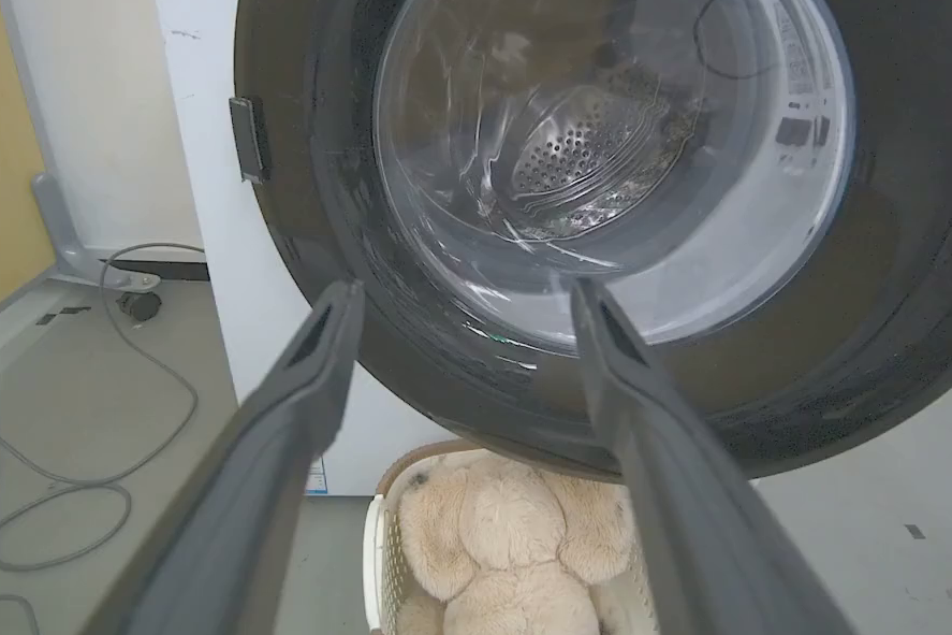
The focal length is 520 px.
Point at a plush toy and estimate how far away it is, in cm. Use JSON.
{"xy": [517, 534], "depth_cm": 46.2}
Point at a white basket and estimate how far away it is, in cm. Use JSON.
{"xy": [623, 599], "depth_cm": 50.6}
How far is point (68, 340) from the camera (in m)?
0.888
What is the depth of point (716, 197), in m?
0.450
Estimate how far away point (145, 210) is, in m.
0.973
